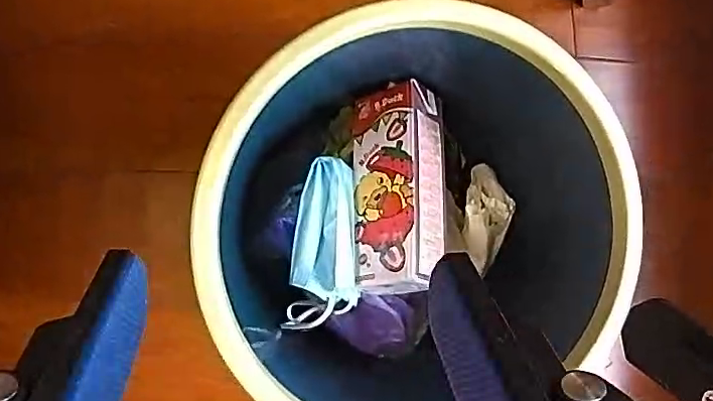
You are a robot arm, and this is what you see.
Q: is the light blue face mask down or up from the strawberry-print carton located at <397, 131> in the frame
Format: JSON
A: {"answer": "down"}
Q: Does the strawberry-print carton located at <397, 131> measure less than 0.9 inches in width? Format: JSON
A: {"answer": false}
